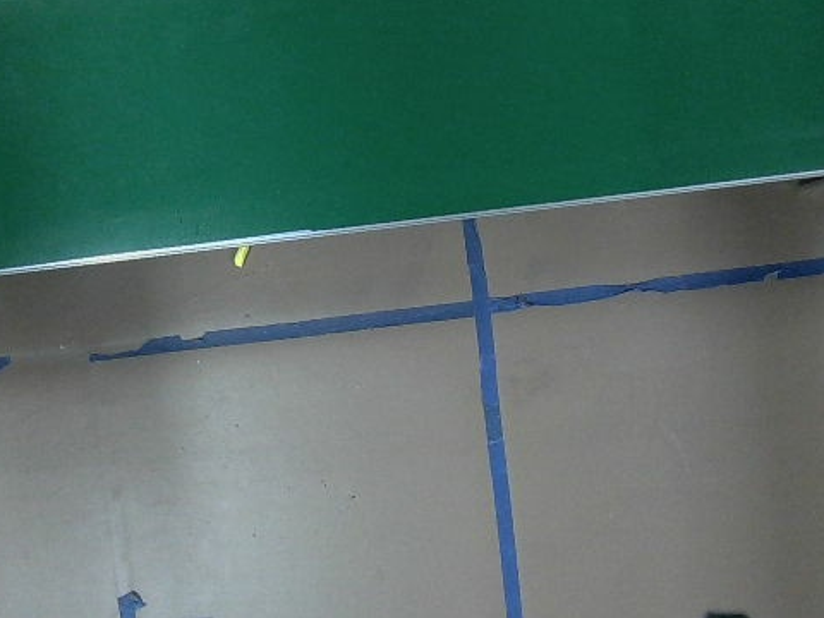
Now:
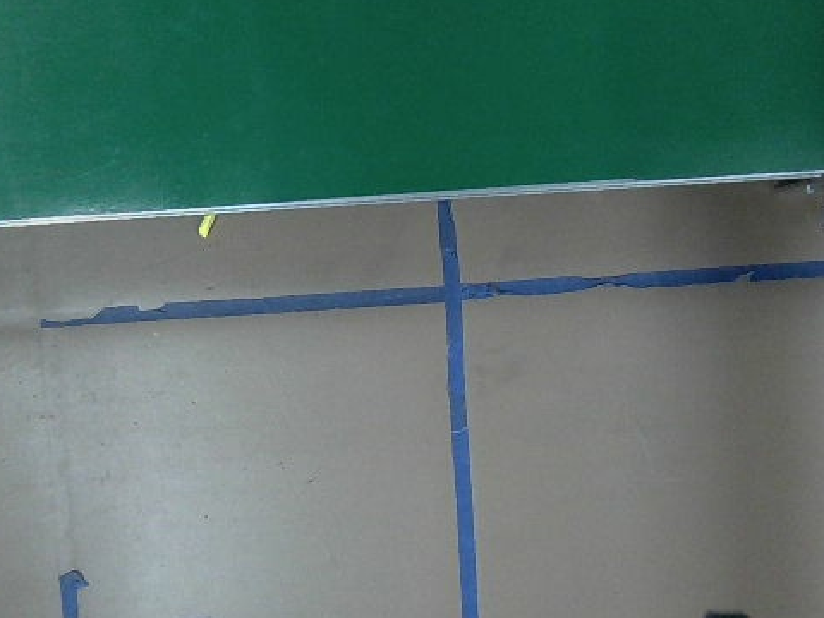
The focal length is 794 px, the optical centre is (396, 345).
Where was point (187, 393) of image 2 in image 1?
[231, 418]
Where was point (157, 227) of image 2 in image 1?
[194, 261]
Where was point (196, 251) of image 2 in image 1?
[233, 281]
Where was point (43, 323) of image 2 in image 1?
[93, 357]
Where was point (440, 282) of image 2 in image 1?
[469, 297]
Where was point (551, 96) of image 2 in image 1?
[567, 114]
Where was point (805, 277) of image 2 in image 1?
out of view
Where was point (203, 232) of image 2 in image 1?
[238, 263]
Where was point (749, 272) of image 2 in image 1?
[776, 270]
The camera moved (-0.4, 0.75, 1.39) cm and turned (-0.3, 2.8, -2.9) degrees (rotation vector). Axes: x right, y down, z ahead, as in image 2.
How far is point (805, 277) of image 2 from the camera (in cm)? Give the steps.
Same point in image 1: out of view, so can't triangulate
Depth by eye ≈ 49.2 cm
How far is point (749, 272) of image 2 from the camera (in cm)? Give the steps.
Same point in image 1: (776, 270)
Lens distortion: small
With the camera's turn undone = (776, 270) rotated by (0.3, -2.8, 2.9) degrees = (733, 285)
Disparity in x = 733 - 749 = -16 px
Pixels from centre = 733 - 396 = 337 px
Depth = (focal length × move right - pixels from centre × move ahead) / disparity = (794 × (-0.4) - 337 × 1.39) / (-16) = (-317.6 - 468.43) / (-16) = -786.03 / (-16) = 49.1 cm
